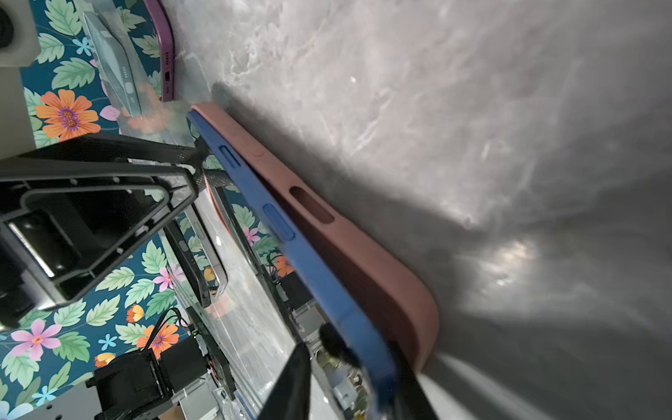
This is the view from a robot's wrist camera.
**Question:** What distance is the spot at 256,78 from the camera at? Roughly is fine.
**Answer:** 12 cm

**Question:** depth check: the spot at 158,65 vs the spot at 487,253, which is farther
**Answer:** The spot at 158,65

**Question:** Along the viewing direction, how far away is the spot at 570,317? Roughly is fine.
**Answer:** 6 cm

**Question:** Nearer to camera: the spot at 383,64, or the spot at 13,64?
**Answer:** The spot at 383,64

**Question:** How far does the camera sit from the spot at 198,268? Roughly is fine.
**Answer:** 34 cm

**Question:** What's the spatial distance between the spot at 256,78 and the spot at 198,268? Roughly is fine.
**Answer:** 28 cm

